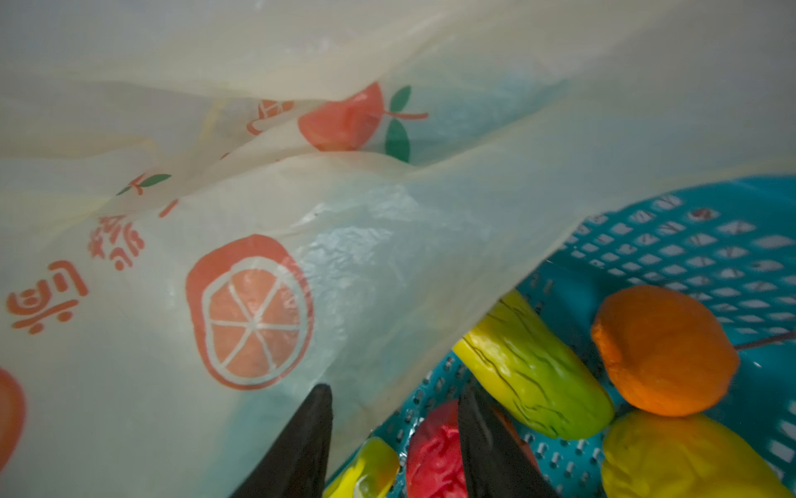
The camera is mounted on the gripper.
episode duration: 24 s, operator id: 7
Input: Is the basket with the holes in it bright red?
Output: No, the basket with the holes is teal blue.
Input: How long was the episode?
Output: The episode lasted 24 s.
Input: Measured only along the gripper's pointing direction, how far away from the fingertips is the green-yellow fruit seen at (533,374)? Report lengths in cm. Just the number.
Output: 3.7
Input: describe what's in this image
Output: A pale plastic bag printed with red fruit drawings hangs over a perforated blue basket holding yellow, orange and red fruit-like items, with dark gripper fingers at the bottom edge.
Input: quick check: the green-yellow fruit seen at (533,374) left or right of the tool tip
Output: right
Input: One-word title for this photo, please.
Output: Produce
